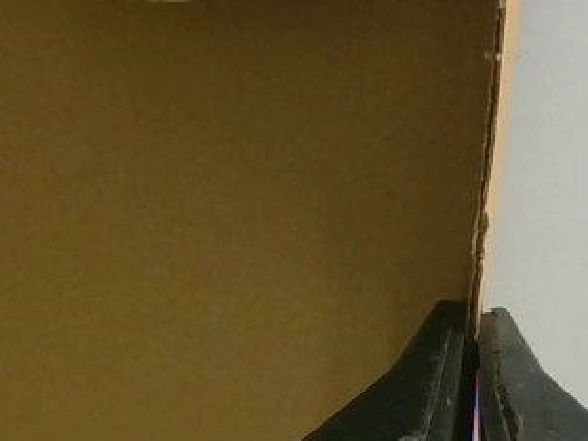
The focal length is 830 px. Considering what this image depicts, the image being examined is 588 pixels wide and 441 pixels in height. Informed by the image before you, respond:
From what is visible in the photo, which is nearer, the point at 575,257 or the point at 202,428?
the point at 202,428

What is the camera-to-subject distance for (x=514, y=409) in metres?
0.091

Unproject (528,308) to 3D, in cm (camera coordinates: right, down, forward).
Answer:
(16.0, 6.1, 54.5)

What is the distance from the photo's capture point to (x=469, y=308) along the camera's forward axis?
137 millimetres

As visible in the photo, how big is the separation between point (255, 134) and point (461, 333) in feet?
0.216

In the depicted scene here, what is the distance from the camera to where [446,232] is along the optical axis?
0.155m

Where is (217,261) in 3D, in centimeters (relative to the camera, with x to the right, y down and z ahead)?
(-1.4, 0.8, 17.5)

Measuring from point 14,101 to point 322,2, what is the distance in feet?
0.231

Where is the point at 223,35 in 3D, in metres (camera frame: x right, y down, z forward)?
(-0.013, -0.037, 0.172)

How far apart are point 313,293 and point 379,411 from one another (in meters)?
0.075

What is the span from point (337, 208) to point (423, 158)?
20 millimetres

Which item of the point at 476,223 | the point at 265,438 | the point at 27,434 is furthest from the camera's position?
the point at 27,434

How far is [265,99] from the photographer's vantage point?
16.8 centimetres

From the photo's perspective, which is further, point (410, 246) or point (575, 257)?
point (575, 257)

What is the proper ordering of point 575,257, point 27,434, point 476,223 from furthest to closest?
1. point 575,257
2. point 27,434
3. point 476,223

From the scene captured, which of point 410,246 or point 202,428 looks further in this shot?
point 202,428

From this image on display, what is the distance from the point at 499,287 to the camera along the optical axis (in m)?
0.554

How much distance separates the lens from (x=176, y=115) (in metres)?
0.176

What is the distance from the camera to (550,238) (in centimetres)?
53.3

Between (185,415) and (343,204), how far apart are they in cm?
5.8

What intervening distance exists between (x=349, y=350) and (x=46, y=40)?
0.297 feet

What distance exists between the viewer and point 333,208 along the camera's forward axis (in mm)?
164

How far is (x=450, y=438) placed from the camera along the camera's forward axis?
90 millimetres
